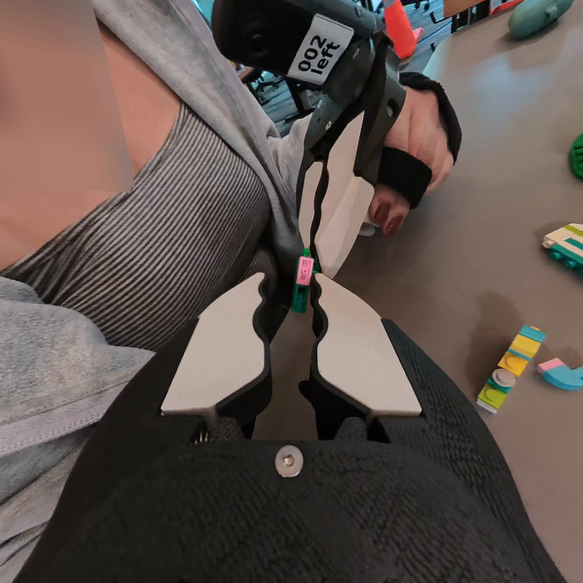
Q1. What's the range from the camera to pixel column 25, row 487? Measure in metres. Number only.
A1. 0.123

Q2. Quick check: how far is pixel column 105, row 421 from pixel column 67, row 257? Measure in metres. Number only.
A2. 0.152

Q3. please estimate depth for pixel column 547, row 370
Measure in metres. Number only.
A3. 0.112

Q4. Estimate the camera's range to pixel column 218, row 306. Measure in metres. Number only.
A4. 0.101

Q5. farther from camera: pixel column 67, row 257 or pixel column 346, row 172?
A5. pixel column 67, row 257

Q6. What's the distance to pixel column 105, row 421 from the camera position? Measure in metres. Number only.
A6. 0.061

